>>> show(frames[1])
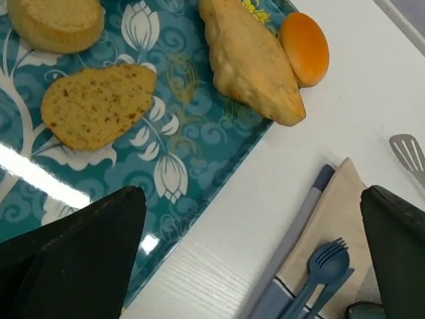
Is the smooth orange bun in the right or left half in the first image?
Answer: Right
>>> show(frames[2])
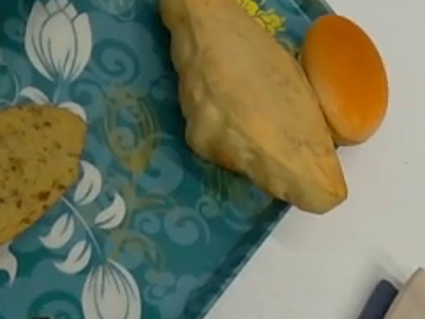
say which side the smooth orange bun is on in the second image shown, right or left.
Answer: Right
